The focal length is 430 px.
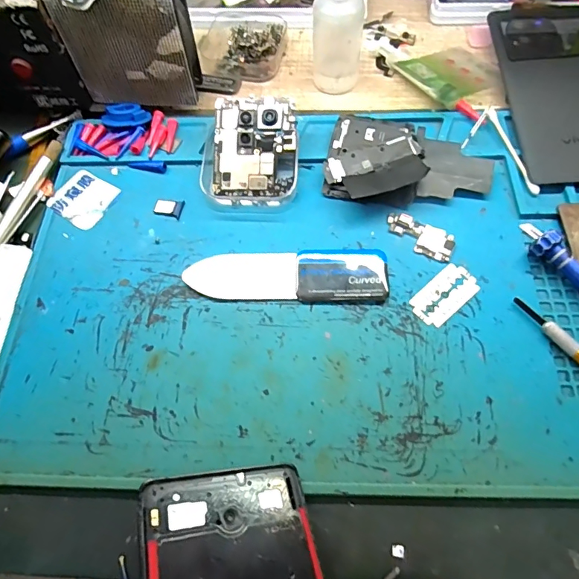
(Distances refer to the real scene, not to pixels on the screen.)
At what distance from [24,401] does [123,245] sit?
106 mm

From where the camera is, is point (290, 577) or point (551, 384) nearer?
point (290, 577)

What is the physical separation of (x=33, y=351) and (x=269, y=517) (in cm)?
16.3

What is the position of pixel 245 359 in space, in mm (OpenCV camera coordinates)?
(-24, 39, 244)

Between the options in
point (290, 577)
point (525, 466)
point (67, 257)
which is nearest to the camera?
point (290, 577)

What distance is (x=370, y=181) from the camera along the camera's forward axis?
27.5 centimetres

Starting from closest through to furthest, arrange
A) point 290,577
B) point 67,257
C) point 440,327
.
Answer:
point 290,577
point 440,327
point 67,257

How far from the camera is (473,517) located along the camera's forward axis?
208 millimetres

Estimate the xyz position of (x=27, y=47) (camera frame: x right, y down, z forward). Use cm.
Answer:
(-16.5, -15.2, 27.3)

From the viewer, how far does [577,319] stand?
0.24 metres

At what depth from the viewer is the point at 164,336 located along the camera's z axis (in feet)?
0.83

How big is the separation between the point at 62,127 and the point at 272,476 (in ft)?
0.93

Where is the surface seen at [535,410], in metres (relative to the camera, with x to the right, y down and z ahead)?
(0.127, 0.063, 0.225)

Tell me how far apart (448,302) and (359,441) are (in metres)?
0.10

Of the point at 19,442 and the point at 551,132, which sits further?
the point at 551,132

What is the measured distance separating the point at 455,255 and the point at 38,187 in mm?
280

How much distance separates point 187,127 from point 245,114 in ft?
0.18

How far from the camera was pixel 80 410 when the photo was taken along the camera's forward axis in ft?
0.77

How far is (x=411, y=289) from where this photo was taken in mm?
258

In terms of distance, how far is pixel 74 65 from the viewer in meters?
0.29

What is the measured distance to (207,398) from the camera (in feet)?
0.77

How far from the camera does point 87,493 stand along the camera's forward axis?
0.721 ft

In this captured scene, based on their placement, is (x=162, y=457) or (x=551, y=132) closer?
(x=162, y=457)
